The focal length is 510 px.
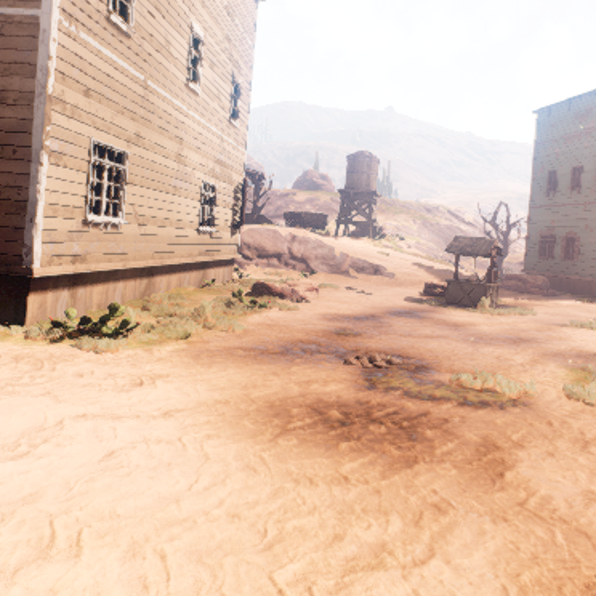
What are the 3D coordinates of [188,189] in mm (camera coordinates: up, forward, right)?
(3085, 14345, -3011)

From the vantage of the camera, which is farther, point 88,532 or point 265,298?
point 265,298

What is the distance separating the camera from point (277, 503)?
370 cm

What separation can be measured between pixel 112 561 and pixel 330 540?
1224 mm

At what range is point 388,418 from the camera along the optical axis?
218 inches

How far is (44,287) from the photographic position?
8.96 metres

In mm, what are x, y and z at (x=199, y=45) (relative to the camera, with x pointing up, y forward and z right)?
(7125, 13984, -2733)

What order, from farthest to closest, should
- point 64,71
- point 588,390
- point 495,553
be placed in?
point 64,71, point 588,390, point 495,553

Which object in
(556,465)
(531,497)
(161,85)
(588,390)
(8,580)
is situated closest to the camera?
(8,580)

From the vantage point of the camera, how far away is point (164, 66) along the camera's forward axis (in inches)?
470

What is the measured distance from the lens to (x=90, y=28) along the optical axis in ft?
29.3

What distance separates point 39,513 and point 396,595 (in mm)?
2215

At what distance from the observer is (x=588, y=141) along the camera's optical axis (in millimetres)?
26105

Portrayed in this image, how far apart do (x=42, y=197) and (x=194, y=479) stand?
621 cm

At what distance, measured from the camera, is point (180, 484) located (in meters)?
3.88

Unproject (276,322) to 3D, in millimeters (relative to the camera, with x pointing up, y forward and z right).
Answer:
(-469, 11110, -418)

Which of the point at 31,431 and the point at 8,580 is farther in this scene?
the point at 31,431

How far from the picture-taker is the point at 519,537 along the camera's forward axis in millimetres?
3402

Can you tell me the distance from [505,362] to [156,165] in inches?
349

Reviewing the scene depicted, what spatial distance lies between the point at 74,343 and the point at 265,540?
5.67 m

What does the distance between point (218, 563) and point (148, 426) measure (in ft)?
7.09

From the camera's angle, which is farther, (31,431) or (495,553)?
(31,431)

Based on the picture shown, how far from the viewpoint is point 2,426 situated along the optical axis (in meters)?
4.78
